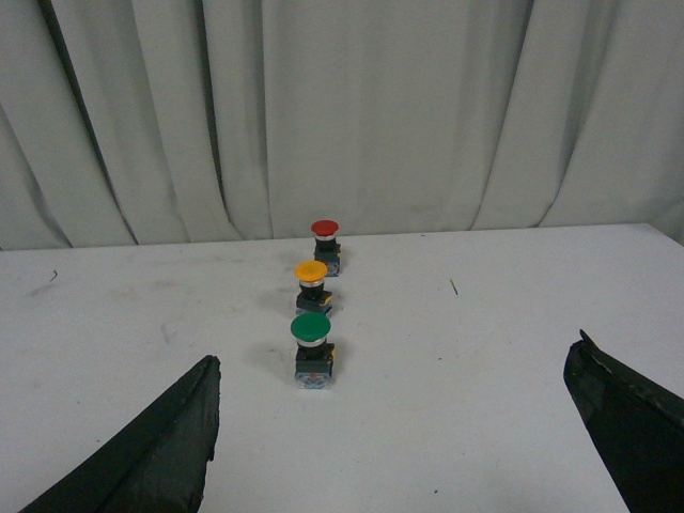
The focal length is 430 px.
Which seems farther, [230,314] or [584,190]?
[584,190]

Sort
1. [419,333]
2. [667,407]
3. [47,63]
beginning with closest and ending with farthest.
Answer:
[667,407] < [419,333] < [47,63]

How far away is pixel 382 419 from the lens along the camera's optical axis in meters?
0.398

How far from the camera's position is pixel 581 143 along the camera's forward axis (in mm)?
614

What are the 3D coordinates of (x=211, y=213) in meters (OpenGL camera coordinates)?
(-0.206, 0.076, -0.665)

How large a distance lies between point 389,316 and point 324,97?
0.302 meters

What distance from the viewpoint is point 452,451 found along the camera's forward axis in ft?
1.203

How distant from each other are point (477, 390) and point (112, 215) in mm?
593

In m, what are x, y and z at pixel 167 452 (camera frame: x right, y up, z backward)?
(-0.031, -0.034, -0.075)

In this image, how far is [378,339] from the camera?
495 mm

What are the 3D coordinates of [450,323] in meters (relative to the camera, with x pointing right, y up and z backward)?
(0.130, -0.075, -0.515)

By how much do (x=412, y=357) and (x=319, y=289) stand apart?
0.424ft

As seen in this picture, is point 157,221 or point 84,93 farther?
point 157,221

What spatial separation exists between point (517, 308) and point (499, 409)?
172 mm

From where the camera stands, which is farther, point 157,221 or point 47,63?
point 157,221

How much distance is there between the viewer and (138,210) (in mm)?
662

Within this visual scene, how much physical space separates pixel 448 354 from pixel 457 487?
15.5cm

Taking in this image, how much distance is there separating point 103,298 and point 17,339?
10.5cm

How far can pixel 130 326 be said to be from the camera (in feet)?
1.736

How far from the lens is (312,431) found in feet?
1.273

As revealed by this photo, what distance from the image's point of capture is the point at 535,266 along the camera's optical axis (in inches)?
24.38

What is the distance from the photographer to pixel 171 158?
599 mm

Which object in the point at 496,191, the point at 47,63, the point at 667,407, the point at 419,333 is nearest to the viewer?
the point at 667,407
